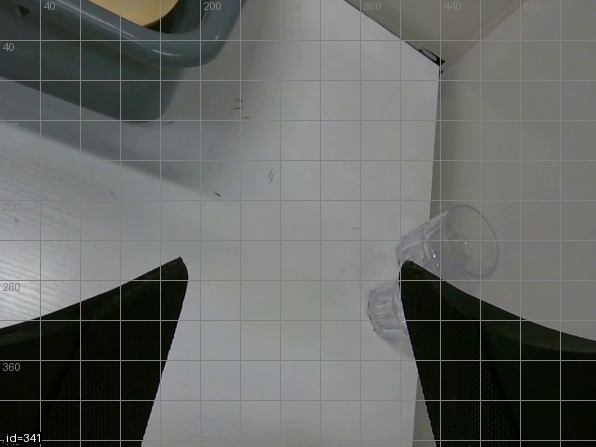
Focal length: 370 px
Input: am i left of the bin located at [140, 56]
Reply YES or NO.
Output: NO.
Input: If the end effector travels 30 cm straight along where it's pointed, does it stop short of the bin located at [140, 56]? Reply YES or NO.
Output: NO.
